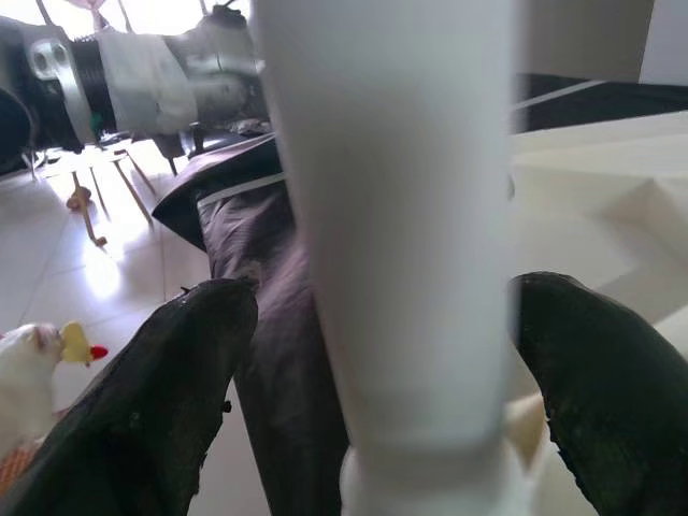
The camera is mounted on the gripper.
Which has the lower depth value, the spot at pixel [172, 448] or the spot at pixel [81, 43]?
the spot at pixel [172, 448]
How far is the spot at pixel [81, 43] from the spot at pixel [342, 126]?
0.203 m
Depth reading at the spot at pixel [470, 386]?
0.084 m
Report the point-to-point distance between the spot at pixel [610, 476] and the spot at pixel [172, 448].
0.065 m
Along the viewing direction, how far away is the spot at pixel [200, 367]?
0.075 m
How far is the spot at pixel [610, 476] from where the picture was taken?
0.064 m
